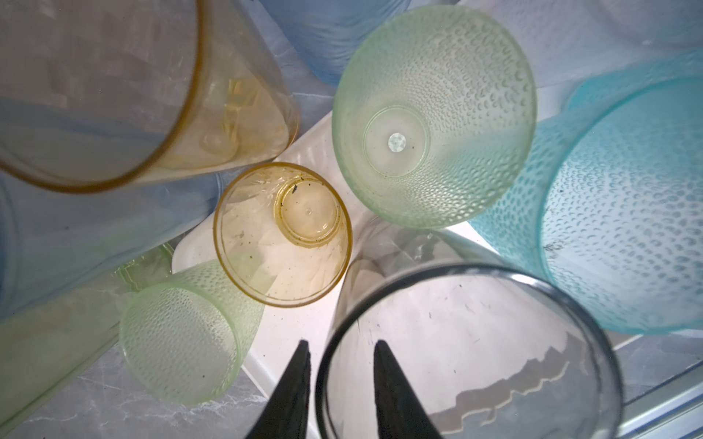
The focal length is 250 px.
farther from camera: the point at (125, 392) than the point at (300, 205)? Yes or no?
Yes
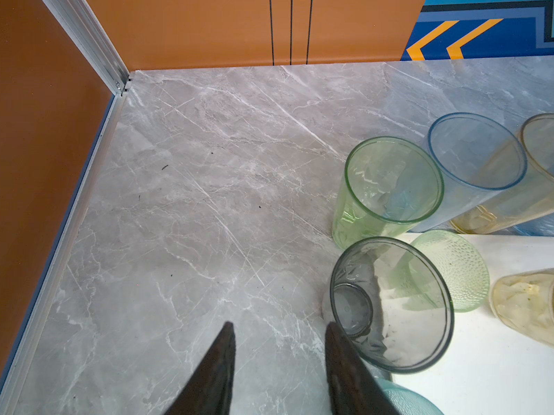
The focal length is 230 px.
farther from camera: the point at (303, 288) than the point at (455, 81)? Yes or no?
No
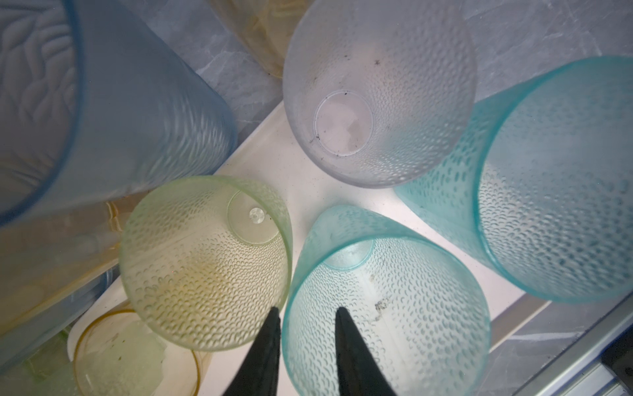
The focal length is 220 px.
farther from camera: the point at (175, 16) than the point at (68, 192)? Yes or no?
Yes
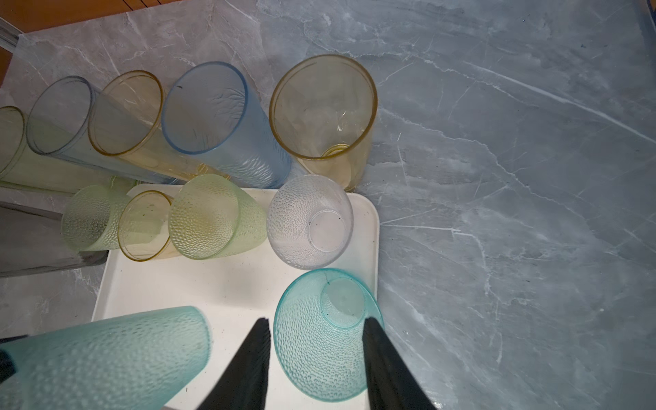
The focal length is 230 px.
farther from camera: the point at (433, 57) than the point at (245, 342)? Yes or no?
Yes
